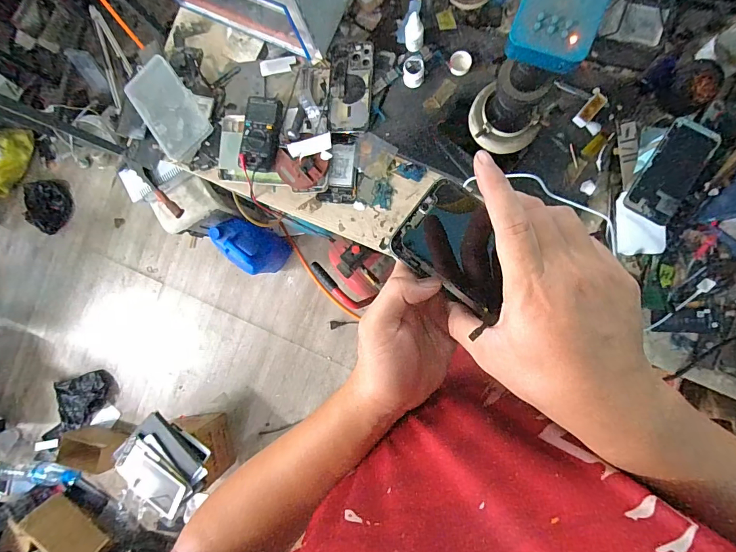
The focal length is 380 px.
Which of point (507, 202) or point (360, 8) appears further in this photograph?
point (360, 8)

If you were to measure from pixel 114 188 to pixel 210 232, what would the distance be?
0.61m

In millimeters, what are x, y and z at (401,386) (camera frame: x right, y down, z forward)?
(26, 87, 300)

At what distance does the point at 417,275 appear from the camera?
0.31 metres

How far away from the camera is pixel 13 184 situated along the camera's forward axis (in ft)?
5.09

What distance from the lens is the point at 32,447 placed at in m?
1.62

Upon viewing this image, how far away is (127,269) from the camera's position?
5.152ft

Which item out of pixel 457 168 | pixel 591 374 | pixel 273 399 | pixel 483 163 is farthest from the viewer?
pixel 273 399

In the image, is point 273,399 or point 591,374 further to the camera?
point 273,399

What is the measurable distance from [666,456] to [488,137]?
0.41 metres

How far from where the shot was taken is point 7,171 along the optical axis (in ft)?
5.07

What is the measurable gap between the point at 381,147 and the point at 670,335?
22.29 inches

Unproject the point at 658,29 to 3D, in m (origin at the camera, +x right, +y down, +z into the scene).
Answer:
(0.463, -0.393, 0.614)

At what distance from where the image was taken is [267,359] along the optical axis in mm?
1504

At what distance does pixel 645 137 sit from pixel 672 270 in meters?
0.21

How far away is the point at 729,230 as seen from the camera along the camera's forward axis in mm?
551

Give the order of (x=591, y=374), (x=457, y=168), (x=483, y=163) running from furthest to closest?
(x=457, y=168) → (x=483, y=163) → (x=591, y=374)

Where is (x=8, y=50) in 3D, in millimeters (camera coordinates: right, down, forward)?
(-1345, -844, 1437)

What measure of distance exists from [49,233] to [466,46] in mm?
1768

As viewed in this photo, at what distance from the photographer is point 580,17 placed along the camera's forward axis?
0.32 m

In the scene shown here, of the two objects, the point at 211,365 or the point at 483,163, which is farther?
the point at 211,365

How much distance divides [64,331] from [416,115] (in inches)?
67.95

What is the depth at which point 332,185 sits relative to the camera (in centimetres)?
69.5
